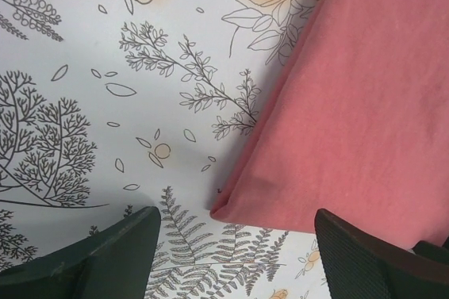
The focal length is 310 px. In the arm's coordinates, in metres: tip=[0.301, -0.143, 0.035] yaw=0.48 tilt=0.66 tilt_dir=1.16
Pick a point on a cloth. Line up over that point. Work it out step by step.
Cloth: at (376, 129)
Where the gripper would land: (224, 204)
Error right in the image ≈ 0.098 m
Error up in the image ≈ 0.024 m
Image right, in the arm's axes = (cos(yaw), sin(yaw)) = (cos(0.48), sin(0.48)) = (0.887, 0.462)
Image up, in the arm's axes = (-sin(yaw), cos(yaw)) = (-0.462, 0.887)
Move = error right × image right + error up × image up = 0.098 × (0.887, 0.462) + 0.024 × (-0.462, 0.887) = (0.076, 0.067) m
New position = tip + move = (0.301, -0.143) + (0.076, 0.067) = (0.377, -0.076) m
Distance to move = √(0.076² + 0.067²) = 0.101 m
Lined up already (within 0.02 m)? 0.101 ≥ 0.02, so no
